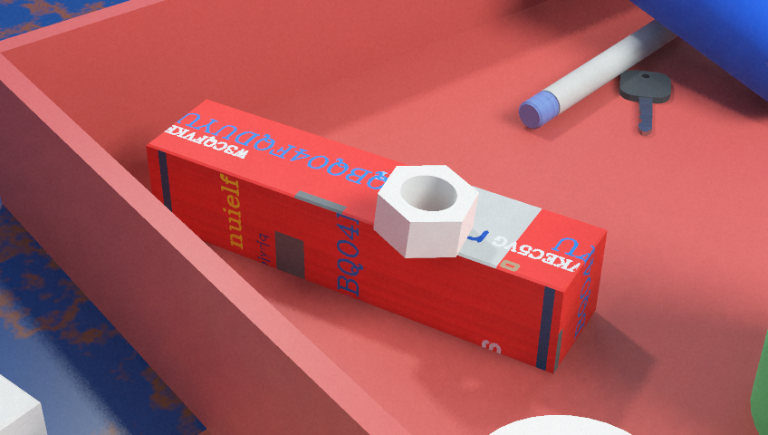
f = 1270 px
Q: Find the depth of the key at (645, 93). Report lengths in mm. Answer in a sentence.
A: It's 616 mm away.
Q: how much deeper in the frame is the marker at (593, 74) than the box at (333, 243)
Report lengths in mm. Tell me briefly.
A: Estimated 126 mm.
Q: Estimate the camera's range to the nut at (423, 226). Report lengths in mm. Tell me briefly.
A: Around 441 mm.
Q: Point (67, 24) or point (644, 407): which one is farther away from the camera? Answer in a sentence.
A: It's point (67, 24).
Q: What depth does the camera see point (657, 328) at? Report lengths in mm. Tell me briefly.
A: Roughly 484 mm.
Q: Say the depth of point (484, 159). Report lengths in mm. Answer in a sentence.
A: The depth is 576 mm.
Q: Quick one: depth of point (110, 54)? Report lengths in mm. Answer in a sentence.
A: It's about 537 mm away.
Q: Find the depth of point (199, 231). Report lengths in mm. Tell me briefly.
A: Roughly 522 mm from the viewpoint.
